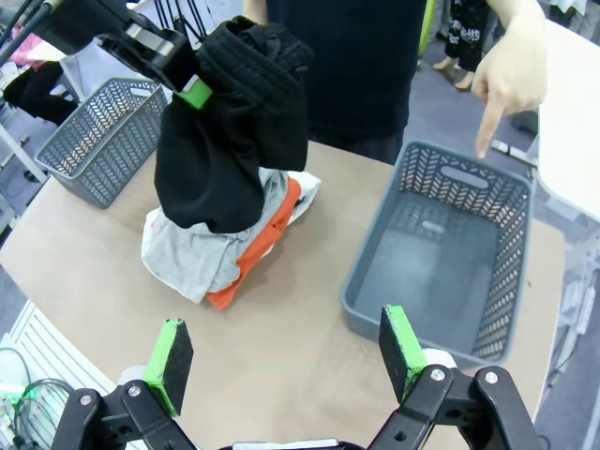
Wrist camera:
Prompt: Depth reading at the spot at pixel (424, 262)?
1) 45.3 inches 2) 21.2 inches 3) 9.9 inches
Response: 2

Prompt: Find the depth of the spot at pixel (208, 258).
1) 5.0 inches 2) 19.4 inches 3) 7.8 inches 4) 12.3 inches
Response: 2

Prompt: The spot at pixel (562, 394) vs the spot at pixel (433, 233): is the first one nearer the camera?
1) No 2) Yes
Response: 1

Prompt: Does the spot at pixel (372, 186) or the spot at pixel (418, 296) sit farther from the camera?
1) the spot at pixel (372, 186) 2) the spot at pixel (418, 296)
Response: 1

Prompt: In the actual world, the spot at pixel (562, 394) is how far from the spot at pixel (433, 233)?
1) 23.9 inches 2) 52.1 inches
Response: 2

